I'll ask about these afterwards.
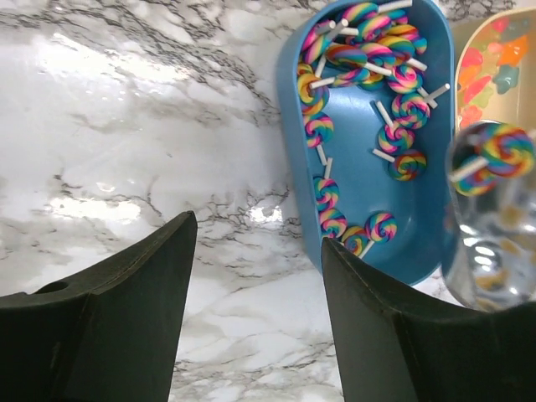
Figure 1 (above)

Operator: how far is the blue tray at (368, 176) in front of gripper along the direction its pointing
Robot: 3.6 inches
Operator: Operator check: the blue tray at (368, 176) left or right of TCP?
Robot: right
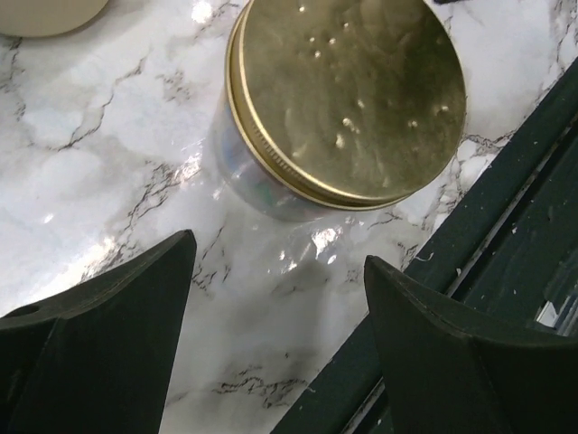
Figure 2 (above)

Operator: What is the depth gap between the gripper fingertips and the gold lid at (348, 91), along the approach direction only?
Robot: 0.8 inches
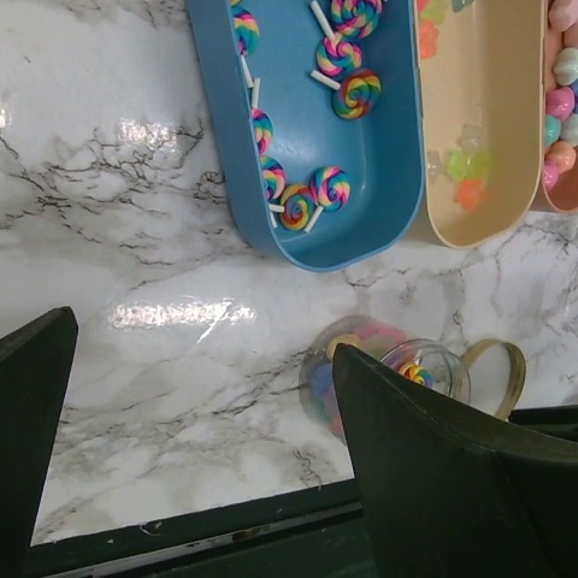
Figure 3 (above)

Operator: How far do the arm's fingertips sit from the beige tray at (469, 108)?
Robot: 10.8 inches
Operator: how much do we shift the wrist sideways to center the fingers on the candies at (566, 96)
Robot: right 10.0 inches
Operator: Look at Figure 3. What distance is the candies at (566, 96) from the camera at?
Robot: 13.1 inches
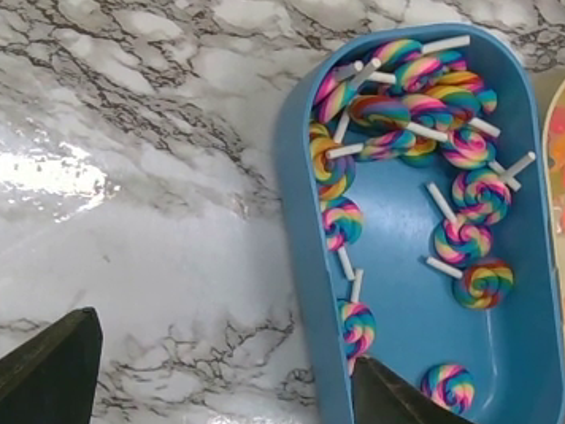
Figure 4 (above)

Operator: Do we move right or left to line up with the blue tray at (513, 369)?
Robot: right
